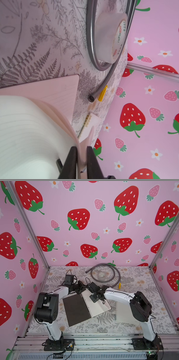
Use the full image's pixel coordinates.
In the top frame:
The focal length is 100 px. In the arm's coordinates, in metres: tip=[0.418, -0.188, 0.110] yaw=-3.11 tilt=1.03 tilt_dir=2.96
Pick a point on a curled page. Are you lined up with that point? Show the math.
Curled page: pixel (13, 131)
Going straight down, the gripper lands at: (73, 142)
Gap right in the picture ≈ -0.021 m
Gap up in the picture ≈ -0.015 m (measured parallel to the ground, though from here the point appears above the landing spot)
Picture right, in the arm's axes = (cos(yaw), sin(yaw)) = (cos(-3.11), sin(-3.11)) = (-1.000, -0.032)
Picture up, in the arm's axes = (-sin(yaw), cos(yaw)) = (0.032, -1.000)
Move = gap right × picture right + gap up × picture up = -0.021 × (-1.000, -0.032) + (-0.015) × (0.032, -1.000) = (0.021, 0.016) m
New position = tip + move = (0.418, -0.188) + (0.021, 0.016) = (0.439, -0.172) m
Distance to move = √(0.021² + 0.016²) = 0.026 m
Lined up (within 0.02 m)? 0.026 ≥ 0.02, so no
